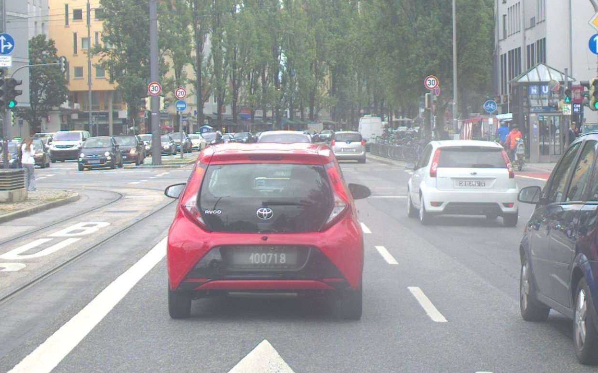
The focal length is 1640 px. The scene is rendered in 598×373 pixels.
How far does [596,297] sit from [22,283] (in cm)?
761

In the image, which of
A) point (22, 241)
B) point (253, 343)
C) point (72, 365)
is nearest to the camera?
point (72, 365)

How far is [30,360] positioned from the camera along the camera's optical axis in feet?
36.6

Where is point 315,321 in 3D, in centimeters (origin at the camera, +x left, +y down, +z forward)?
(-13, 109, 1342)

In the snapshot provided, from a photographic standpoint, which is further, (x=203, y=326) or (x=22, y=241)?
(x=22, y=241)

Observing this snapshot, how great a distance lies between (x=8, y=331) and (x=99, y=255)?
7911 millimetres

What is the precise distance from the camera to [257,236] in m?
12.8

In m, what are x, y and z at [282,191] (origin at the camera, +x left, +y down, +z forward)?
(0.13, 0.04, 12.78)

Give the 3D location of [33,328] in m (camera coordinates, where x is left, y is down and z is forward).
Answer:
(2.09, 1.12, 13.00)

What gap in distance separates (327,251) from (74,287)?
4.32 metres

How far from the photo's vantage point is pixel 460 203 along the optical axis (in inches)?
1066

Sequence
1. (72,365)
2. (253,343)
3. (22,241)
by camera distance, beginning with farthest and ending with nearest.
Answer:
1. (22,241)
2. (253,343)
3. (72,365)

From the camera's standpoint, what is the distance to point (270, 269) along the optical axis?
12.7m

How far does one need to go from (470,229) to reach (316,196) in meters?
14.1

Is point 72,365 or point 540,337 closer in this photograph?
point 72,365

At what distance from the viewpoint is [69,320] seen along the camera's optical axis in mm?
13456

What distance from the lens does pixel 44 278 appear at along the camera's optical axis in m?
17.5

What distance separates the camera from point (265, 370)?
10.8 m

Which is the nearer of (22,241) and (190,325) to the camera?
(190,325)

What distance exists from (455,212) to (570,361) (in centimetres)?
1570

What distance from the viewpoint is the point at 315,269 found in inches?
499

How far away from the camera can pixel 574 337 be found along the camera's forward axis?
12.7m

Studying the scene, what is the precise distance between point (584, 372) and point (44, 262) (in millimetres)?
9977
